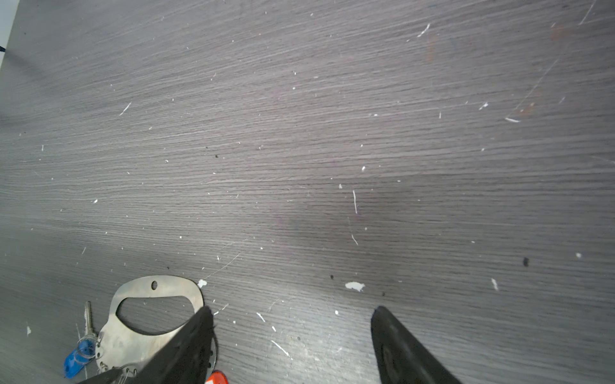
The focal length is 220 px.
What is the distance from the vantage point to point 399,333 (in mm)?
71

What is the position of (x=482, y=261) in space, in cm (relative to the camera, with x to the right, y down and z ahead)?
(11.7, 3.9, 13.3)

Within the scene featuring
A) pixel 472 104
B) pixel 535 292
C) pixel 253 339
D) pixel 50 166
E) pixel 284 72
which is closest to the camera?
pixel 535 292

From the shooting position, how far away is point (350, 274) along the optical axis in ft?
0.515

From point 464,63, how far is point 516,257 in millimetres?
126

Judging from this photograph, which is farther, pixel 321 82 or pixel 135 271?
pixel 135 271

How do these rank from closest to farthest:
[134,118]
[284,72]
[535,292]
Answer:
[535,292] → [284,72] → [134,118]

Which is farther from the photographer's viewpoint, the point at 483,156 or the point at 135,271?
the point at 135,271

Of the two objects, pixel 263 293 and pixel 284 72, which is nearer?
pixel 263 293

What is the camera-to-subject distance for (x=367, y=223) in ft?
0.521

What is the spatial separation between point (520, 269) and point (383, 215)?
0.258ft

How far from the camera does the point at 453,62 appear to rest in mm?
157

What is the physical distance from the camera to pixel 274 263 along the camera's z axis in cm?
17.8

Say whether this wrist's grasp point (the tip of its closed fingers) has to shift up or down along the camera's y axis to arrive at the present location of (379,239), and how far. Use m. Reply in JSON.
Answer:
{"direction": "up", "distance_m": 0.020}

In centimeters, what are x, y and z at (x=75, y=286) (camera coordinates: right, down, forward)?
(-26.1, 10.3, 25.8)

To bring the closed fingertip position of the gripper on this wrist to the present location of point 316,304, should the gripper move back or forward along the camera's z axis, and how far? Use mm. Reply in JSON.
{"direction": "forward", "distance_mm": 67}

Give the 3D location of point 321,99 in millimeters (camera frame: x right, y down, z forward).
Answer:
(24, -78, 189)

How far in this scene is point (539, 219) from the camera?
127mm

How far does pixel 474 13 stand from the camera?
15.8 cm

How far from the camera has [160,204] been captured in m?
0.233

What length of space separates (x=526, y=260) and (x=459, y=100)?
104mm

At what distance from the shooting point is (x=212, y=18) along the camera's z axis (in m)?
0.254

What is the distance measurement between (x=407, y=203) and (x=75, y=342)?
1.215ft

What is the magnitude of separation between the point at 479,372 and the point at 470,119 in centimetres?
14.7

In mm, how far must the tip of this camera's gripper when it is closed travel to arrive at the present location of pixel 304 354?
89

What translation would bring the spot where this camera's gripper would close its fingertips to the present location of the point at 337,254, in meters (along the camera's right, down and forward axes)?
(0.034, -0.007, 0.068)

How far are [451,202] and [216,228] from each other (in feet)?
0.621
